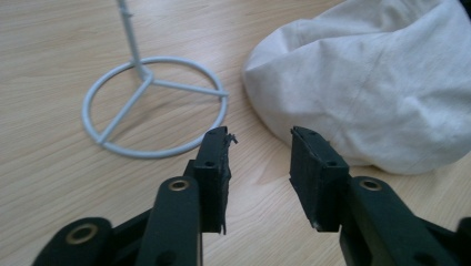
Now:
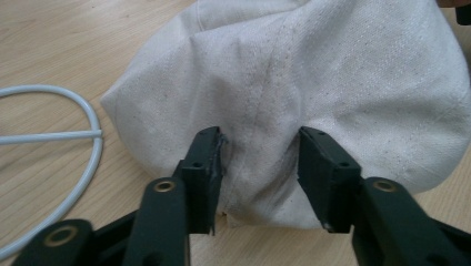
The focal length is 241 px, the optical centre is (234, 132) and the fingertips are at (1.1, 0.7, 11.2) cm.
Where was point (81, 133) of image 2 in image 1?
[215, 92]
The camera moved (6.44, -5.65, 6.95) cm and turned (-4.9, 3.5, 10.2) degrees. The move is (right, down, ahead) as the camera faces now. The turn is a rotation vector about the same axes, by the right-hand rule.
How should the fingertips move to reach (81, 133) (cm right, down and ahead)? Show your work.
Same point in image 1: (215, 92)
Lens distortion: small
Corrected for the turn = (215, 92) rotated by (4.9, -3.5, -10.2) degrees = (191, 76)
Shift in x = 191 - 81 = 110 px
Pixels from centre = 191 - 234 = -43 px
Depth = (focal length × move right - pixels from centre × move ahead) / shift = (241 × 6.44 - (-43) × 6.95) / 110 = (1552.04 - (-298.85)) / 110 = 1850.89 / 110 = 16.8 cm
Right of the camera = (x - centre x) × depth / focal length = (81 - 234) × 16.8 / 241 = -10.7 cm
Down from the camera = (y - centre y) × depth / focal length = (133 - 132) × 16.8 / 241 = 0.1 cm
Offset = (right, down, depth) - fingertips = (-10.7, 0.1, 16.8) - (1.1, 0.7, 11.2) = (-11.8, -0.6, 5.6) cm
Would the fingertips close on that exact spot? no
